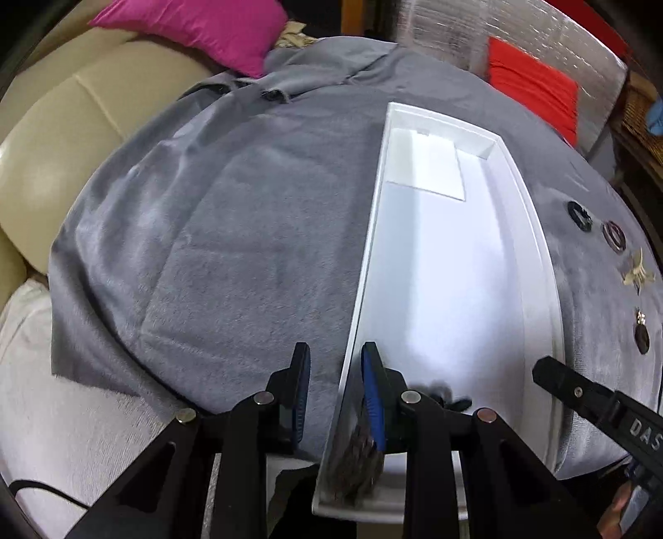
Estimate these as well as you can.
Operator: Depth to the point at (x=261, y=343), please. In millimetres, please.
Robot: 154 mm
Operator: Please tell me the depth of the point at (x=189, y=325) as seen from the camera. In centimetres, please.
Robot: 16 cm
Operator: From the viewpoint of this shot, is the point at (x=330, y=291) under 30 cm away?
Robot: Yes
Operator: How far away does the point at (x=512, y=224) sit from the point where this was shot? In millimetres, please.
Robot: 183 mm
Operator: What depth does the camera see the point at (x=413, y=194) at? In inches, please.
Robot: 8 in
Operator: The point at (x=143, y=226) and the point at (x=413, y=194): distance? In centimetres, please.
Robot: 25 cm
